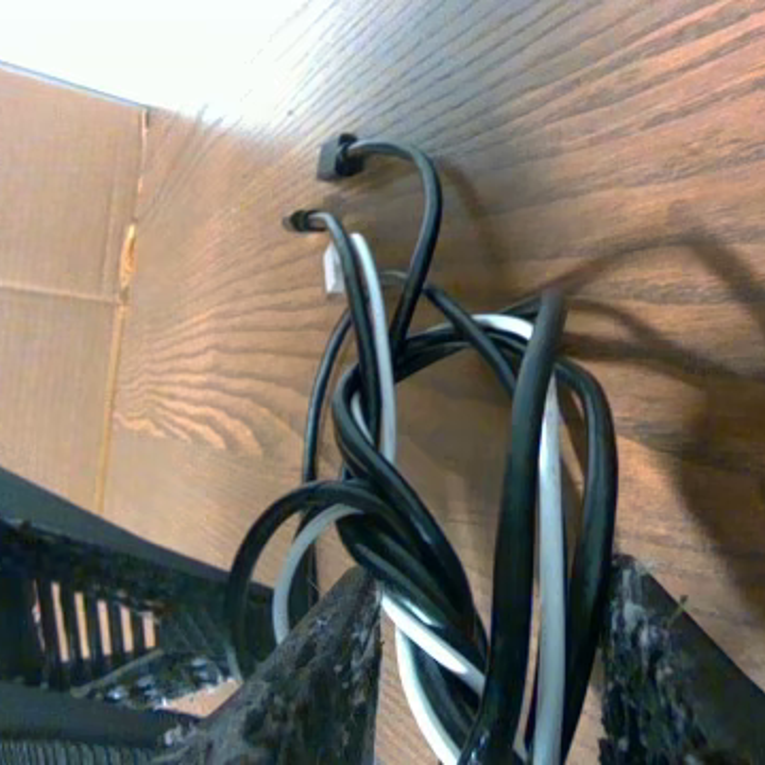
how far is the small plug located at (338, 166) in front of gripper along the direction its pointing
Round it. 0.19 meters.
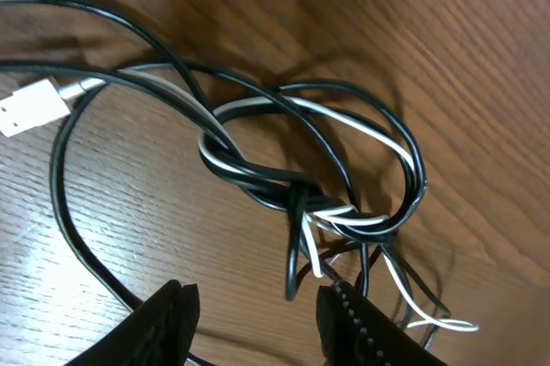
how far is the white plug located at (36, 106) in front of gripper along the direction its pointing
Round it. 0.06 meters.
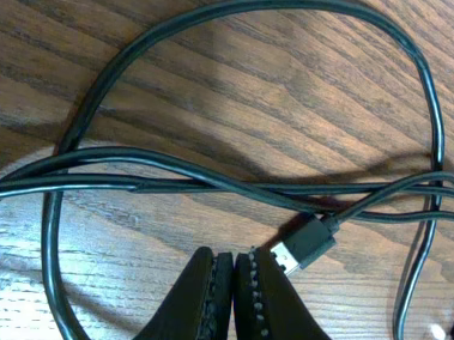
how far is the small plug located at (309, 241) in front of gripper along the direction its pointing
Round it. 0.05 meters.
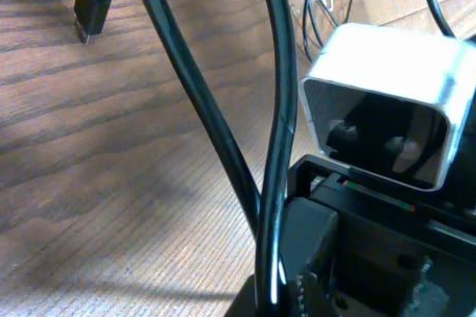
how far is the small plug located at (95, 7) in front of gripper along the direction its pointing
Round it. 0.11 meters.
